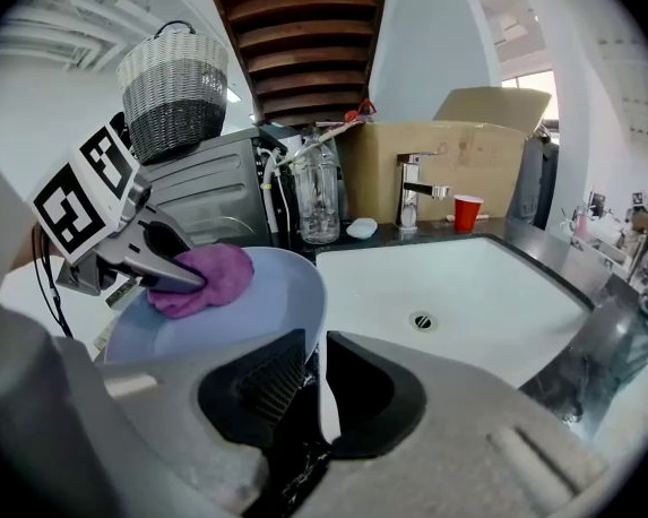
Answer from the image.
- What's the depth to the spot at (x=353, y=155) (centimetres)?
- Maybe 46.3 cm.
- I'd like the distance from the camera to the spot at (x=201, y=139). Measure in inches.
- Estimated at 15.6 in.
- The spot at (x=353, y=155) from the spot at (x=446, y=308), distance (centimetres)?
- About 48.1 cm apart.
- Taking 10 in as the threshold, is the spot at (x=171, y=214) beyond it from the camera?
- Yes.
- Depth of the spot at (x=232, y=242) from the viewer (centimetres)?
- Estimated at 42.7 cm.
